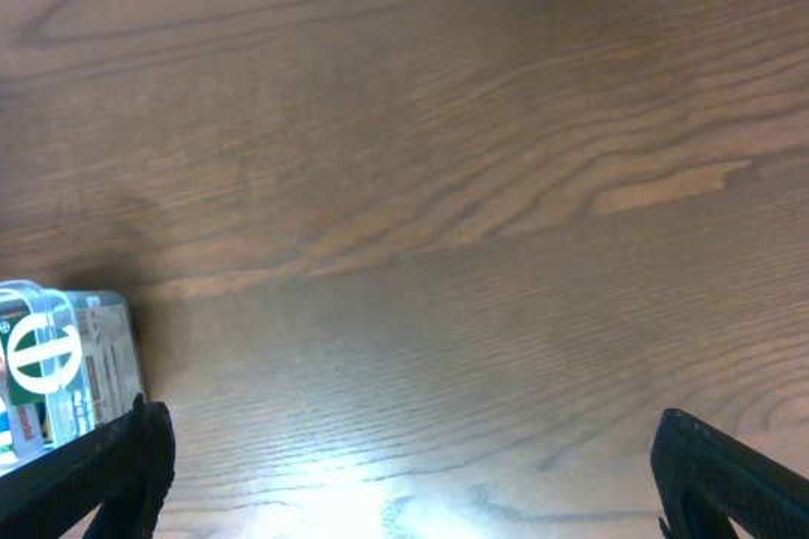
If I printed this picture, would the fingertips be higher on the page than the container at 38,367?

No.

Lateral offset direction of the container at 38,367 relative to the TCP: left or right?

It's left for the container at 38,367.

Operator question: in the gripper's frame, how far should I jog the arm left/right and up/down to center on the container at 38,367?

You'd move 0.269 m to the left and 0.137 m down.

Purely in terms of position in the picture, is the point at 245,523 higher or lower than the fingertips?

The point at 245,523 is lower in the picture.

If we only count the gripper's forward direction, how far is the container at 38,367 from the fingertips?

Roughly 0.210 m.

